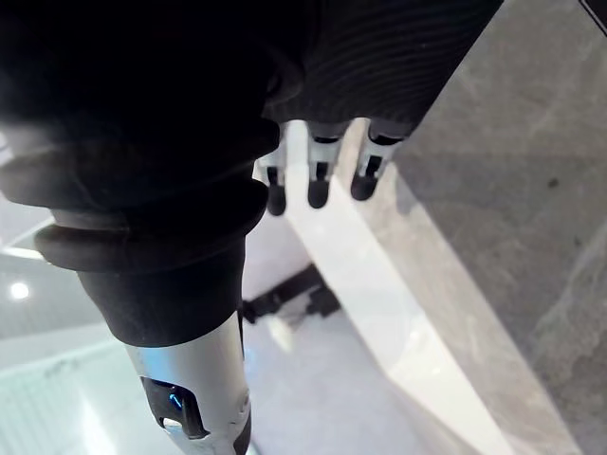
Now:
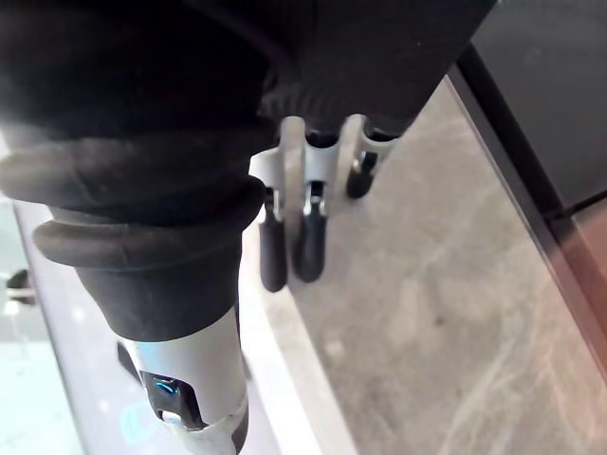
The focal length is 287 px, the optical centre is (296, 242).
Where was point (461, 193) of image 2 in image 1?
[562, 53]
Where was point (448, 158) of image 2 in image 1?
[543, 18]
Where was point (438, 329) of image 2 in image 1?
[553, 190]
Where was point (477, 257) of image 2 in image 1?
[586, 116]
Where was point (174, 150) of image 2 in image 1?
on the gripper
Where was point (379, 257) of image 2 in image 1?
[485, 132]
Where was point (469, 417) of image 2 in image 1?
[590, 263]
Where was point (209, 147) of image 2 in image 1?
on the gripper
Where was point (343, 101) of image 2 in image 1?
on the gripper
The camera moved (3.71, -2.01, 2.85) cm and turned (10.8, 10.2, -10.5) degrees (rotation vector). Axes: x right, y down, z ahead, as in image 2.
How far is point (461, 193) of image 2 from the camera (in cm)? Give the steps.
Same point in image 1: (562, 53)
Lens distortion: too large to triangulate
Estimated depth ~ 18.6 cm
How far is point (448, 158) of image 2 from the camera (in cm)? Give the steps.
Same point in image 1: (543, 18)
Lens distortion: too large to triangulate
Estimated depth ~ 19.1 cm
